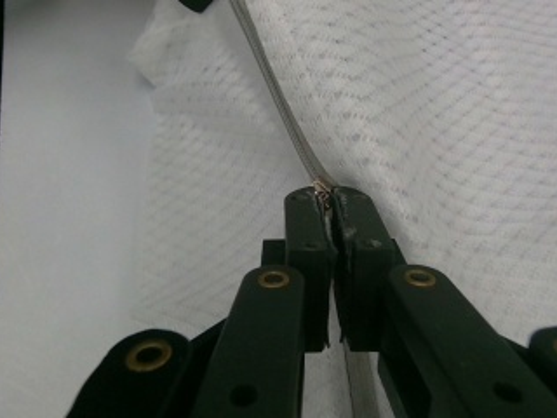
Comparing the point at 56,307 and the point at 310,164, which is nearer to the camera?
the point at 310,164

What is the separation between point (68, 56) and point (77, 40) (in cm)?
1.3

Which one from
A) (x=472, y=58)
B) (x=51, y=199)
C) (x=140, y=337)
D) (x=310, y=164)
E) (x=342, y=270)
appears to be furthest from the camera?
(x=51, y=199)

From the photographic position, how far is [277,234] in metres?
0.131

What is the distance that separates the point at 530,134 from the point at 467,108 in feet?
0.082

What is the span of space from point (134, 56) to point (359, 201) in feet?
0.517

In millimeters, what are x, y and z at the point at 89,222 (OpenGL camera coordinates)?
(-81, -6, -168)

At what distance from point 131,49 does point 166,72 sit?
0.091 ft

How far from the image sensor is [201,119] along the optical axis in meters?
0.171

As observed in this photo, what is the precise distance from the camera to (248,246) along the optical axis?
0.134 metres

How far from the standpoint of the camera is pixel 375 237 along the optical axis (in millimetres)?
77

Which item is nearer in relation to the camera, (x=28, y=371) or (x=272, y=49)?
(x=272, y=49)

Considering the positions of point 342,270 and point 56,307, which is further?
point 56,307

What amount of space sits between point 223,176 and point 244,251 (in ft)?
0.119

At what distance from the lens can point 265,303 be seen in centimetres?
6.4

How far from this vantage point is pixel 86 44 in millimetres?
224

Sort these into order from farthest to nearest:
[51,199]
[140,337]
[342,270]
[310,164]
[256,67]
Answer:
[51,199], [256,67], [310,164], [342,270], [140,337]

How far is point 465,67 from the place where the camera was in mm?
155

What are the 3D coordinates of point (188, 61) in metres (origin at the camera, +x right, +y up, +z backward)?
(-0.040, 0.066, -0.173)

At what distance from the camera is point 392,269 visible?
73 millimetres

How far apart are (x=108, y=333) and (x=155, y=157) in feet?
0.250

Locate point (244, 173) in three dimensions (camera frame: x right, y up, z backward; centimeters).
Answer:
(-1.3, 1.4, -14.9)

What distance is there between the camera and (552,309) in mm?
111
